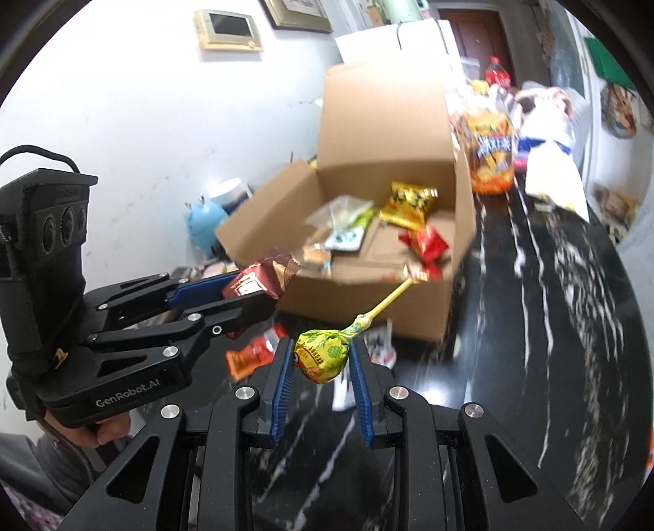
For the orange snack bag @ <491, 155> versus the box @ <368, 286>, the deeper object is the orange snack bag.
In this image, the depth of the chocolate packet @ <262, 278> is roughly 15.6 centimeters.
